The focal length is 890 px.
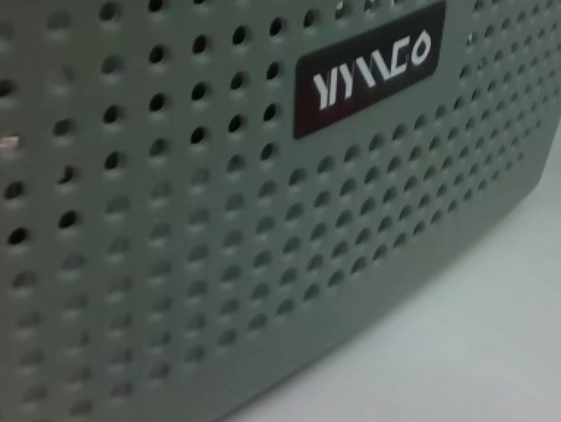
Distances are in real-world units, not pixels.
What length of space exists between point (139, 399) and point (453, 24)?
0.423ft

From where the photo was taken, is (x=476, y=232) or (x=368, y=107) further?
(x=476, y=232)

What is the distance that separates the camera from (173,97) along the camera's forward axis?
0.180 metres

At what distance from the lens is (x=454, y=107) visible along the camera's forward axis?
26.9cm

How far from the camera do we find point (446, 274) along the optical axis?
1.081ft

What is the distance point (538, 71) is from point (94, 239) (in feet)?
0.608

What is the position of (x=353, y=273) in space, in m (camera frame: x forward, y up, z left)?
(0.265, -0.019, -0.022)

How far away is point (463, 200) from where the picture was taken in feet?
0.991

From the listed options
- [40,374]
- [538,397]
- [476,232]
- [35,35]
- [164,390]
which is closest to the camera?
[35,35]

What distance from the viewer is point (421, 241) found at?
0.947 ft

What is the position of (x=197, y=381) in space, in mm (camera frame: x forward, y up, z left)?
(231, -44, 21)

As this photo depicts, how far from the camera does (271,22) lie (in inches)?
7.45

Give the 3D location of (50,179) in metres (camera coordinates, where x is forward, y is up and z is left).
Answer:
(0.169, 0.006, 0.043)

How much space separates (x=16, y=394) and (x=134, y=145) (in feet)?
0.191

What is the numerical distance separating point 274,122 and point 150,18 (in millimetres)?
47

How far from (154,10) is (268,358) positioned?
0.381 ft

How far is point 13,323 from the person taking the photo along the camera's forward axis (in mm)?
180

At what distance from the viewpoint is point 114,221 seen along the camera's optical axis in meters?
0.185

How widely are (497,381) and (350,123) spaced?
0.357 ft

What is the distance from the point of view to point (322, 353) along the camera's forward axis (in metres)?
0.287

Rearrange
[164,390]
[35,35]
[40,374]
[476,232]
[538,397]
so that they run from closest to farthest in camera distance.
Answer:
[35,35] < [40,374] < [164,390] < [538,397] < [476,232]

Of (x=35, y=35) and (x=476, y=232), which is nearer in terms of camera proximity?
(x=35, y=35)

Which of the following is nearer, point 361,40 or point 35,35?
point 35,35
